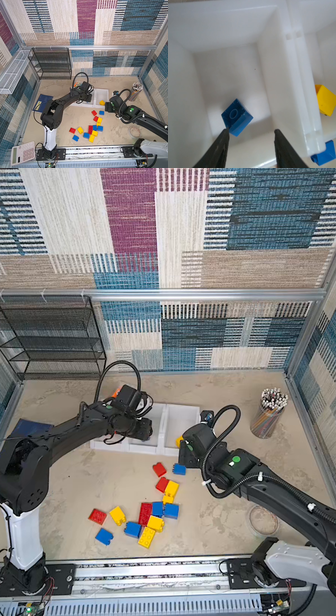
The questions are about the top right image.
> right shift needed to reach the blue lego at (237, 118)? Reply YES or NO.
NO
> Robot, how far forward along the approach axis is the blue lego at (237, 118) from your fingertips?
roughly 3.4 centimeters
